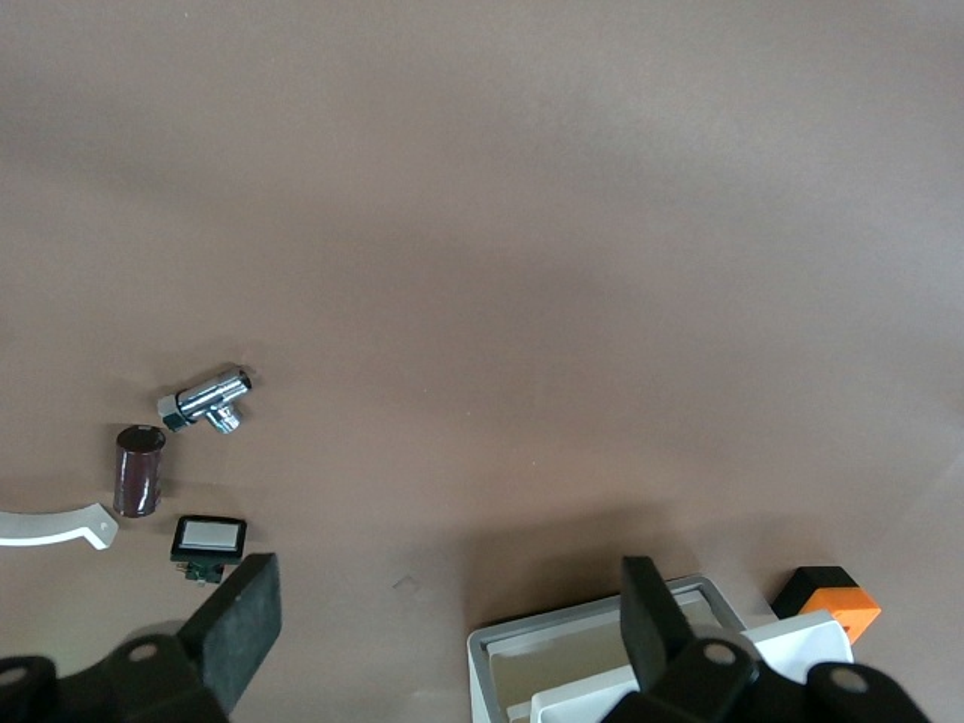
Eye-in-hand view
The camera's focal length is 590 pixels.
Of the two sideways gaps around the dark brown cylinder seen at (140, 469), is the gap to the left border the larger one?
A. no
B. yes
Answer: A
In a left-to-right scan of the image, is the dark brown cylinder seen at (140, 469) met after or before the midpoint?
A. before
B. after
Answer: A
